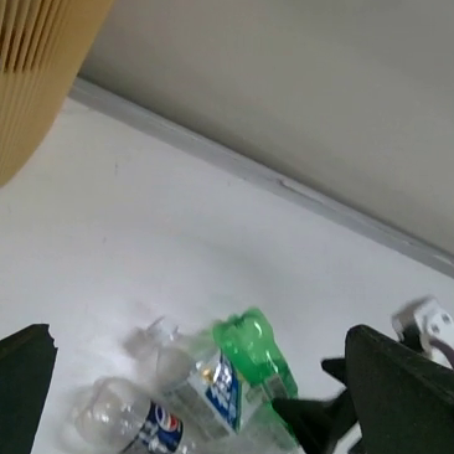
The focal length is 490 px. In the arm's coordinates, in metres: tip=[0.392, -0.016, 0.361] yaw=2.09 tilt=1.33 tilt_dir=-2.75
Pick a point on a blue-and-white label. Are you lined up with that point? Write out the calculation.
Blue-and-white label: pixel (156, 442)
Where the gripper would land if it went straight down: (29, 436)
Error right in the picture ≈ 0.100 m
Error up in the picture ≈ -0.004 m
Picture right, in the arm's axes = (cos(yaw), sin(yaw)) = (cos(2.09), sin(2.09)) = (-0.496, 0.868)
Picture up, in the arm's axes = (-sin(yaw), cos(yaw)) = (-0.868, -0.496)
Move = error right × picture right + error up × picture up = 0.100 × (-0.496, 0.868) + (-0.004) × (-0.868, -0.496) = (-0.046, 0.089) m
Goal = tip + move = (0.392, -0.016) + (-0.046, 0.089) = (0.346, 0.073) m
Length of the move = √((-0.046)² + 0.089²) = 0.100 m
Lined up (within 0.02 m)? 0.100 ≥ 0.02, so no
